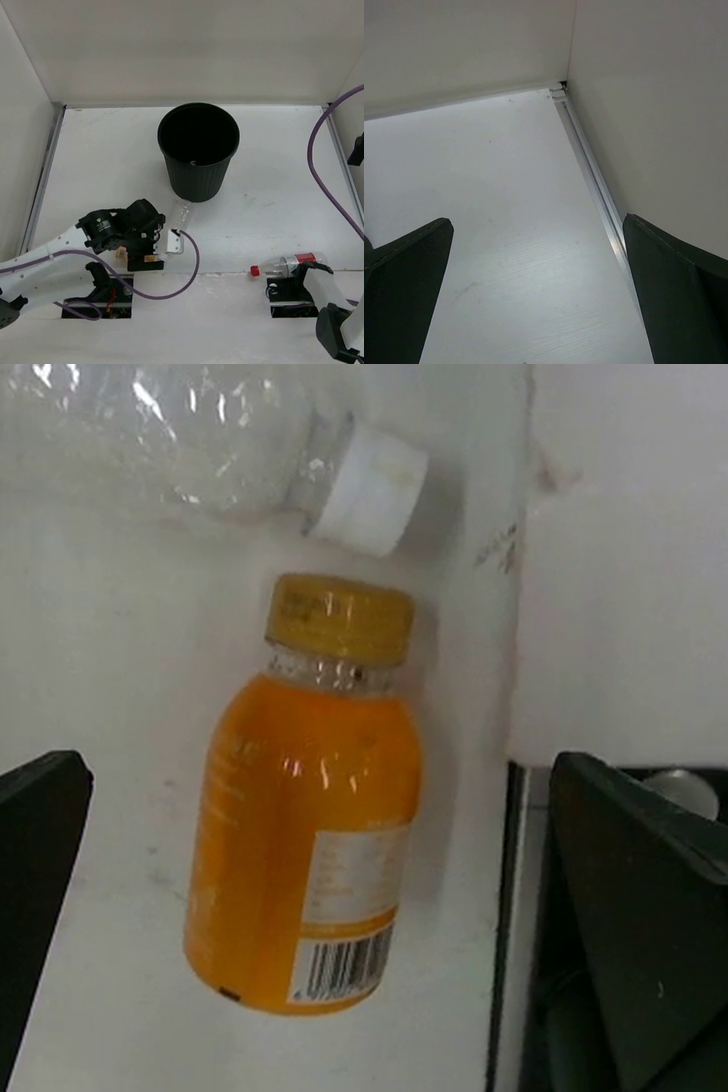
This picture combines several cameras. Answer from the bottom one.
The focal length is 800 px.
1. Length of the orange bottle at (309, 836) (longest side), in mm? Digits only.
117
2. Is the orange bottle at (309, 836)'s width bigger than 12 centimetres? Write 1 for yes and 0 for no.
0
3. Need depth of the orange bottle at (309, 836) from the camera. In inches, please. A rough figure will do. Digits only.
8
